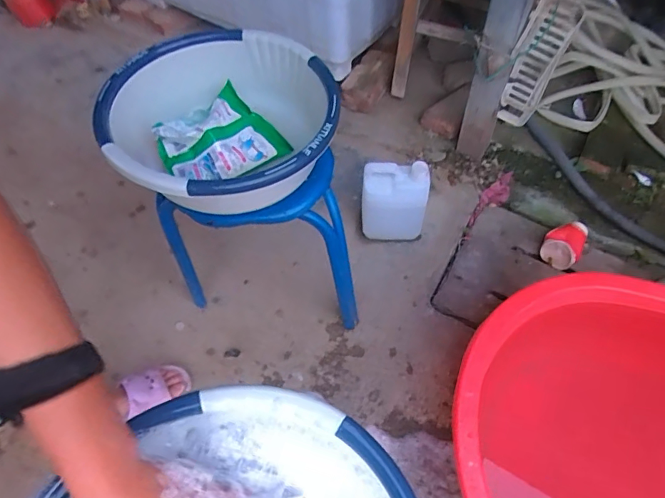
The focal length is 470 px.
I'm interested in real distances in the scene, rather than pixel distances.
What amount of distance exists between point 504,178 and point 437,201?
21.7 centimetres

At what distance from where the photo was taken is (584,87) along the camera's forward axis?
1373 mm

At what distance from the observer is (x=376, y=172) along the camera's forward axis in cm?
105.7

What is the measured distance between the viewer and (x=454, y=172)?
130.9 cm

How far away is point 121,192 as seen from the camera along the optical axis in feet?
4.46

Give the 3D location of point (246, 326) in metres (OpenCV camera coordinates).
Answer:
(-0.199, 0.182, 1.119)

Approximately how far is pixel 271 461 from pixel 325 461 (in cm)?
5.2

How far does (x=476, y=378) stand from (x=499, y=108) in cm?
72.3

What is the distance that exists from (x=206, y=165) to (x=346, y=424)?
1.557 feet

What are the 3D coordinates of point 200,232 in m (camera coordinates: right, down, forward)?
(-0.343, -0.045, 1.266)

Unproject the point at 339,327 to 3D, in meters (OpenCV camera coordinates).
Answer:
(0.018, 0.183, 1.093)

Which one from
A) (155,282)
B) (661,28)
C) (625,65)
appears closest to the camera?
(155,282)

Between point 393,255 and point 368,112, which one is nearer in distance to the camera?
point 393,255

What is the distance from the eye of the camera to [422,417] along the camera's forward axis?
0.97 m

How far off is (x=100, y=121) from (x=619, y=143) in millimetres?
1327

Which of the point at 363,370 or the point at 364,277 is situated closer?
the point at 363,370

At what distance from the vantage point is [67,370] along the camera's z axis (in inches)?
12.94

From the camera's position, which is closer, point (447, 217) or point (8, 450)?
point (8, 450)

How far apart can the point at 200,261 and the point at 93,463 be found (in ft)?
2.93

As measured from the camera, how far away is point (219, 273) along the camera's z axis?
119.6cm

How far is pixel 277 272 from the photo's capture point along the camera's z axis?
3.878 ft

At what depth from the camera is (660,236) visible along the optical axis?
3.812 ft

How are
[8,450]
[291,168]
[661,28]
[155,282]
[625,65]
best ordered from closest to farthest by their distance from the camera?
[291,168], [8,450], [155,282], [625,65], [661,28]
